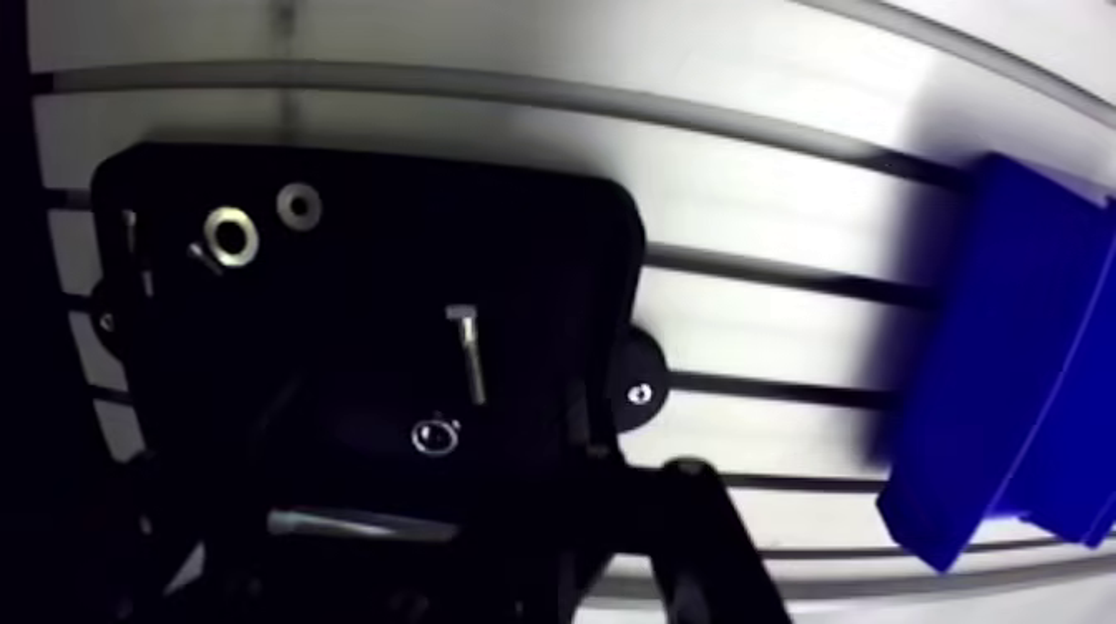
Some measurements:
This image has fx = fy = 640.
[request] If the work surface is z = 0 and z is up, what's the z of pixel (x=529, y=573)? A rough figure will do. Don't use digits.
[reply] one hundred forty-two millimetres
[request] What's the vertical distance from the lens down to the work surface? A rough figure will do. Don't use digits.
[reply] two hundred two millimetres
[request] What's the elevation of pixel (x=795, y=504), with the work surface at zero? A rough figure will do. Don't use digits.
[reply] zero millimetres
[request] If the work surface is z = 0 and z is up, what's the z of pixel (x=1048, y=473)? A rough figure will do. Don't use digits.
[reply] thirty-two millimetres
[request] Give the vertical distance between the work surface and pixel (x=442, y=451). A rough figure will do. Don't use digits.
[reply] fifteen millimetres
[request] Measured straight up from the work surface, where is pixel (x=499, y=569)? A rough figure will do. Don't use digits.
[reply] one hundred forty-two millimetres
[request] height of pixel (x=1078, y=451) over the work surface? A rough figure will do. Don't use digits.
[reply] forty-one millimetres
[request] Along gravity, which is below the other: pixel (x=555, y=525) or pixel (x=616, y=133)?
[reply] pixel (x=616, y=133)
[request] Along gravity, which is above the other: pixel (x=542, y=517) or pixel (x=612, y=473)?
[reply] pixel (x=542, y=517)
